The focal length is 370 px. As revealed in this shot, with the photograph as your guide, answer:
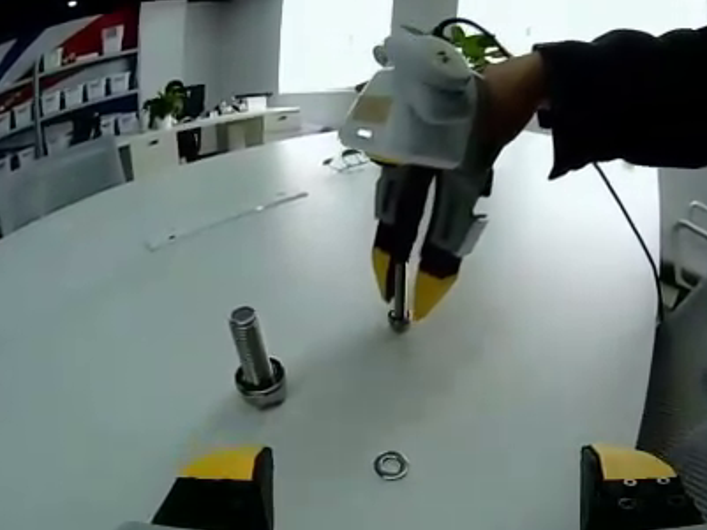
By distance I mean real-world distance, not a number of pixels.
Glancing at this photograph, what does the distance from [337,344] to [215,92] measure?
5.808 meters

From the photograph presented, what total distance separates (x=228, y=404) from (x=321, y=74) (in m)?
3.947

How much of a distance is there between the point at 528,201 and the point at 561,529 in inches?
23.08

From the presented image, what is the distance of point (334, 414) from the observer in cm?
22.5

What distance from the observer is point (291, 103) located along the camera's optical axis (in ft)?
12.939

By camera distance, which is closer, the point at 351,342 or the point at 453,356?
the point at 453,356

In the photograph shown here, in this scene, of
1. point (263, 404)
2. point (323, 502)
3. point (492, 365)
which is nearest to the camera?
point (323, 502)

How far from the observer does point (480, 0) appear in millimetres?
2140

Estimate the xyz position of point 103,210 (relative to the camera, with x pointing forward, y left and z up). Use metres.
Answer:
(0.699, 0.569, 0.129)

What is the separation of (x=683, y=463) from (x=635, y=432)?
0.145 ft

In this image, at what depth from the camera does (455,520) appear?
15.3cm

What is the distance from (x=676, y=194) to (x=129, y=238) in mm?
2436

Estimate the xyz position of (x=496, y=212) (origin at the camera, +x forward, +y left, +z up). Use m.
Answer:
(0.561, -0.225, 0.087)

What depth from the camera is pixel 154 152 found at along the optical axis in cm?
240.8

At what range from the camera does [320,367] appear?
26.7 centimetres

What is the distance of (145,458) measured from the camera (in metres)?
0.190

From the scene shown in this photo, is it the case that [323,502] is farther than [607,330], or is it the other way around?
[607,330]

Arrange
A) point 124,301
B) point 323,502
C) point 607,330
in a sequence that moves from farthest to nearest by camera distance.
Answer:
point 124,301 → point 607,330 → point 323,502

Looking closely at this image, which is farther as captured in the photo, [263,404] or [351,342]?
[351,342]

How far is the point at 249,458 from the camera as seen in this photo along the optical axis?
0.316ft

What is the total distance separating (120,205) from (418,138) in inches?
30.62

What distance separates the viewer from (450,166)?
19.7 centimetres

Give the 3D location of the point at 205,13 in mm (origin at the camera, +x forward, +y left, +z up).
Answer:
(4279, 2335, 3675)
